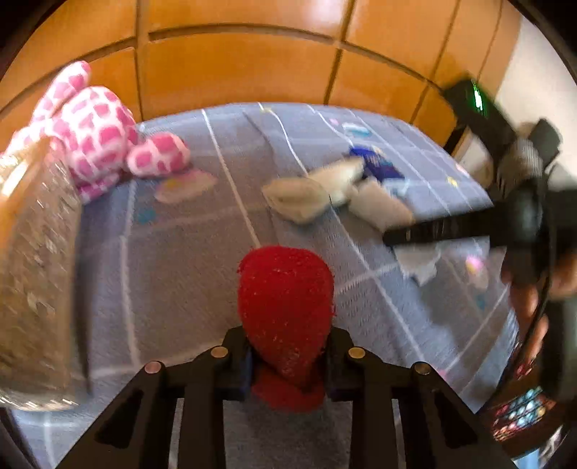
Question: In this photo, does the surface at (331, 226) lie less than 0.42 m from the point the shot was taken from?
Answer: yes

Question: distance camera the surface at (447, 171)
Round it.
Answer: 0.36 m

